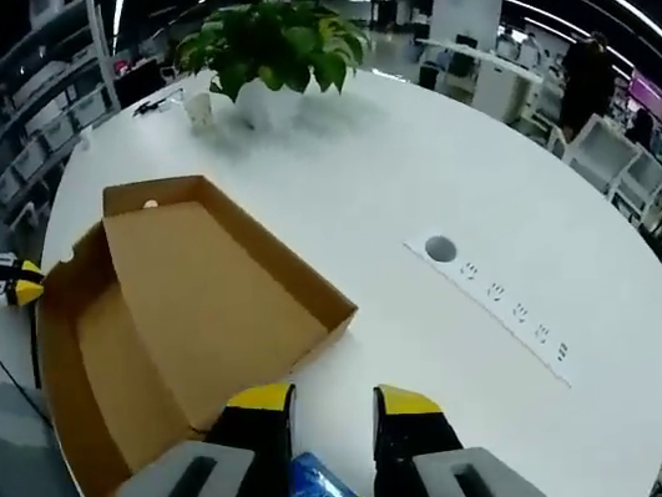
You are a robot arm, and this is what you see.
> Which one is farther, camera-wise: the spot at pixel (115,290) or the spot at pixel (445,85)?
The spot at pixel (445,85).
> If you measured from the camera, would the spot at pixel (217,331) or the socket strip @ (495,298) be closer?
The spot at pixel (217,331).
> What distance is the spot at pixel (324,273) from the camera at?
0.292 meters.
> I'd like to know the distance between the socket strip @ (495,298) and the spot at pixel (217,331).
0.295 meters.
> Which is the more distant of the spot at pixel (342,344) and the spot at pixel (466,111)?
The spot at pixel (466,111).
> Is the spot at pixel (526,422) less than 0.11 meters out from the lens? Write 1 for yes and 0 for no.
0
> Please give distance of the spot at pixel (526,422) from the spot at pixel (466,111).
0.768 meters.
